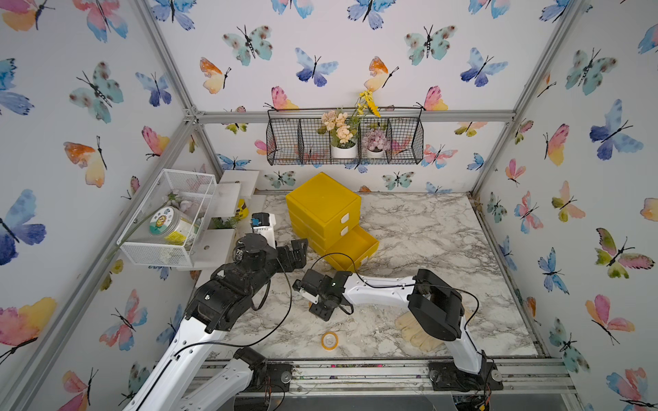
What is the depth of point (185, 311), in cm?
43.9
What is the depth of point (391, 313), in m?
0.88
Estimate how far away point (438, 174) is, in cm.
118.2
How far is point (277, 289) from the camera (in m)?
0.93
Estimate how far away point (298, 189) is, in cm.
94.2
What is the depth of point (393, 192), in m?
1.26
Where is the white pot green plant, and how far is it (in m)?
(216, 223), 0.966 m
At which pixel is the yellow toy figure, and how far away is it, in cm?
(242, 210), 107.8 cm
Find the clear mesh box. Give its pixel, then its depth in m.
(186, 199), 0.762 m
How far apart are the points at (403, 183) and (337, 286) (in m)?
0.75
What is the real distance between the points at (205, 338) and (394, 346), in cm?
59.5
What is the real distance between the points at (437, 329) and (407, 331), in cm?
35.6
